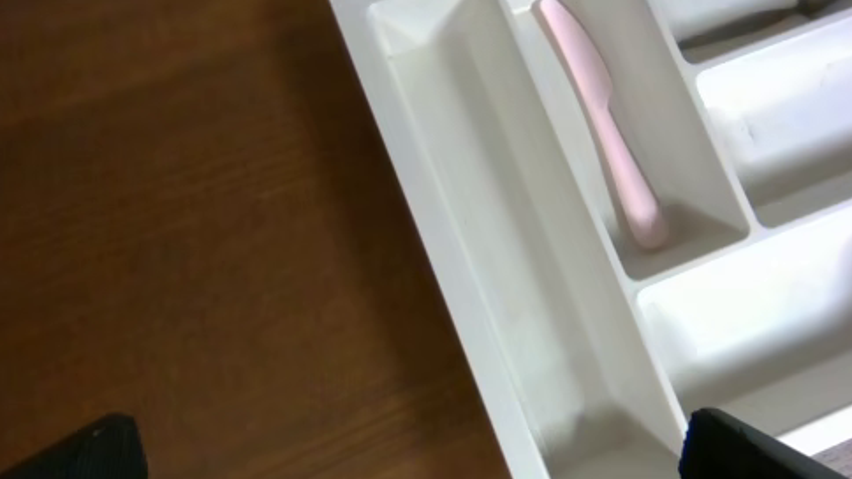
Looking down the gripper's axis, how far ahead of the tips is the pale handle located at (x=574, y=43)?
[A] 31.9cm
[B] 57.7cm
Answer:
A
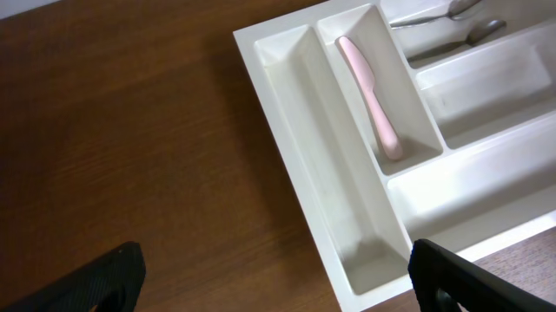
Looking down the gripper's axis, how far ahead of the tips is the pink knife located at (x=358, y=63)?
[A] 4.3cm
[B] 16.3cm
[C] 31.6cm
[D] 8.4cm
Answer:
C
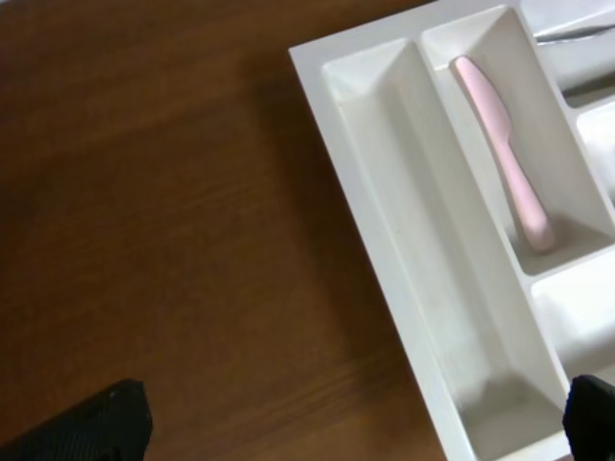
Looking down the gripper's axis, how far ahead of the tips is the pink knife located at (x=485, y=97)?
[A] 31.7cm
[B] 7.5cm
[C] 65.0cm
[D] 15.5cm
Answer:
A
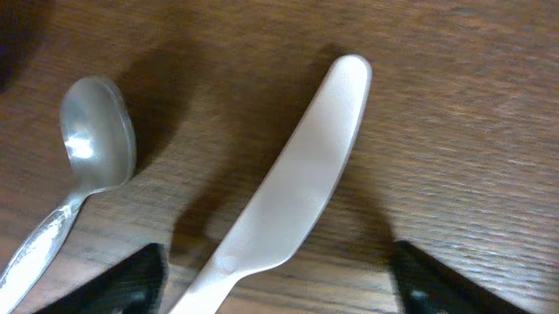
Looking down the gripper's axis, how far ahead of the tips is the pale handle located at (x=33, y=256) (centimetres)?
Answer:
0.6cm
